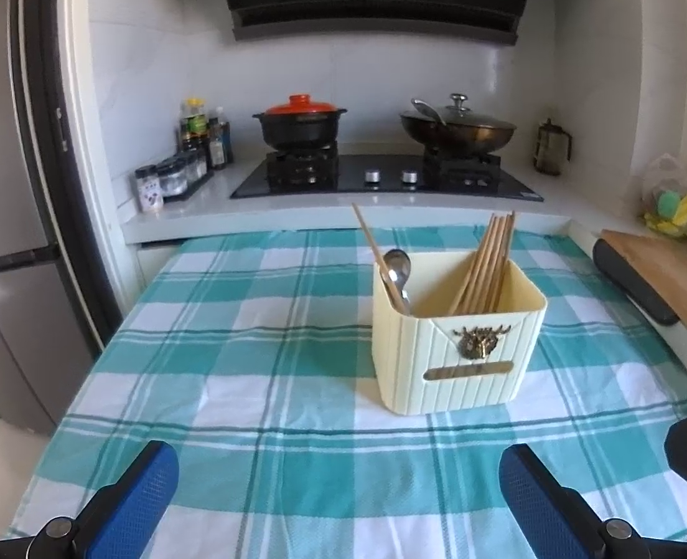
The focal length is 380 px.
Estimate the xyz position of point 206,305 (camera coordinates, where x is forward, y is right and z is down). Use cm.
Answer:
(57.4, -21.4, 3.7)

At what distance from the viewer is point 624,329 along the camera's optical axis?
0.497 metres

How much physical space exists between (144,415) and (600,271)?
79.5 cm

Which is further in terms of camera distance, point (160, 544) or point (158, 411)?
point (158, 411)

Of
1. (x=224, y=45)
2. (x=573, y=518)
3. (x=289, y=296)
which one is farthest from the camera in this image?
(x=224, y=45)

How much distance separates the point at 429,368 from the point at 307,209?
50.9cm

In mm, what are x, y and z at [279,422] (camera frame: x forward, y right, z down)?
(374, -67, 146)

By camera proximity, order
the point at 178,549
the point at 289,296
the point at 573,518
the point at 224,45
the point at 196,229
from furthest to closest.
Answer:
the point at 224,45 → the point at 196,229 → the point at 289,296 → the point at 178,549 → the point at 573,518

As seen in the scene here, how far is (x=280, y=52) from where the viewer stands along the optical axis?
3.618 feet

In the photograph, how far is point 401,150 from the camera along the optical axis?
1244 millimetres

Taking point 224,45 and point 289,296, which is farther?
point 224,45

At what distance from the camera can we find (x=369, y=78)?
3.776 feet

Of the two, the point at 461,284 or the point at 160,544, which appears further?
the point at 461,284

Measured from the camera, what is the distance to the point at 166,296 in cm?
60.5

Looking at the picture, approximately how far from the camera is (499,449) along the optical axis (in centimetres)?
33.1

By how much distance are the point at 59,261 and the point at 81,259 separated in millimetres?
91

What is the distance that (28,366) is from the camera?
0.933 meters

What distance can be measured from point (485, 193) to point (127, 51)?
0.950 metres

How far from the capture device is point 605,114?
2.755ft

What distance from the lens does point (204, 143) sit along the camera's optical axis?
1118mm

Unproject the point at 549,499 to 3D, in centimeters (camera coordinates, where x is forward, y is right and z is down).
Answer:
(7.0, 5.0, 5.0)

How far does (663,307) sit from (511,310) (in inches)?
12.90

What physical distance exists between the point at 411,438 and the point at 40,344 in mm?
1115
